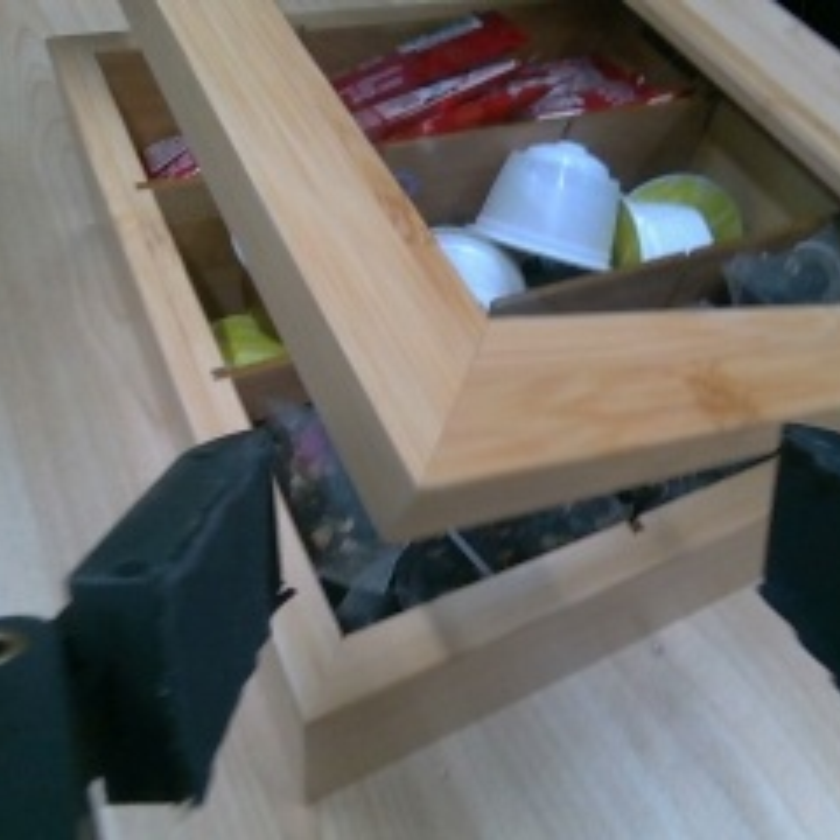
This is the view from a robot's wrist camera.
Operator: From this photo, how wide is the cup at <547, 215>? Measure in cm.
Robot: 3.9 centimetres.
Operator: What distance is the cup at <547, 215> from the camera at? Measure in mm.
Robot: 234 millimetres.
